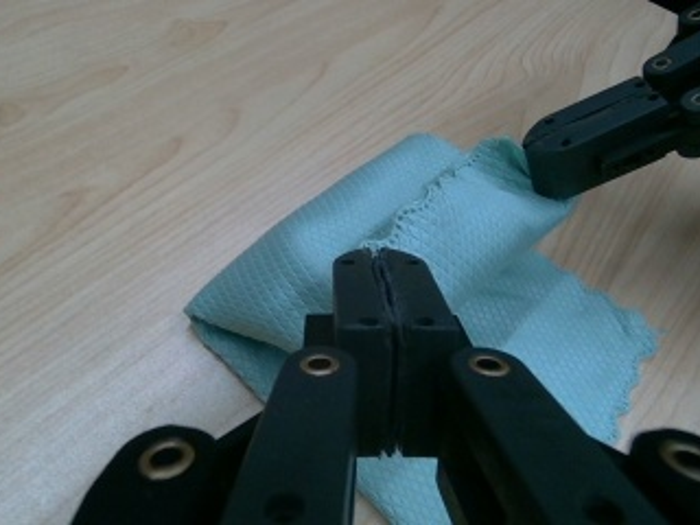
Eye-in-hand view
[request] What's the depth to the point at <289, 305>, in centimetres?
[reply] 12.9 centimetres
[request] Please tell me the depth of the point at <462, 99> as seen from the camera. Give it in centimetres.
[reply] 26.5 centimetres
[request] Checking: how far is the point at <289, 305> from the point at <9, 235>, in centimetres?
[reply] 11.7 centimetres
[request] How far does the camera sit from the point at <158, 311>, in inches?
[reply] 6.4 inches
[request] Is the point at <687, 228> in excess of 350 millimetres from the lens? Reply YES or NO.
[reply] NO
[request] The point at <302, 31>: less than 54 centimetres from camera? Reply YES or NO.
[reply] YES
